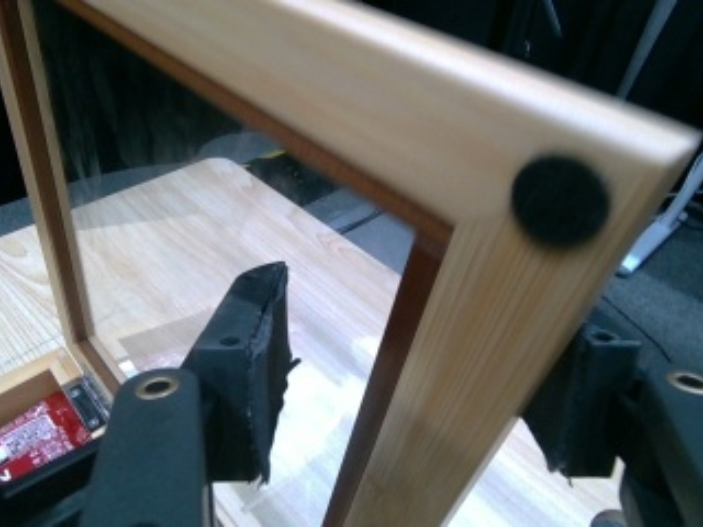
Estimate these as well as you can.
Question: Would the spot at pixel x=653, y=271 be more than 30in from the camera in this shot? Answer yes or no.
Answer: Yes.

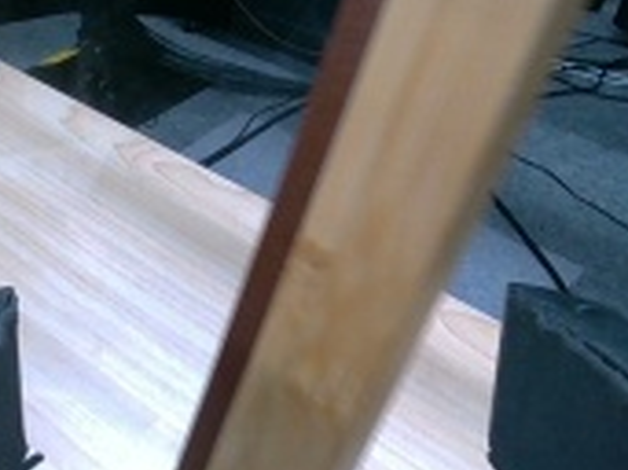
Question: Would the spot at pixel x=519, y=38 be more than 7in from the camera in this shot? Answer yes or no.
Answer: No.

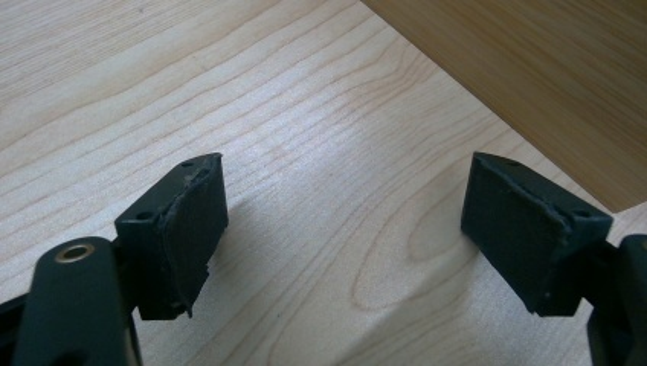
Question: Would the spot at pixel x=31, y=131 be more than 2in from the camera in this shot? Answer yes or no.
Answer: Yes.

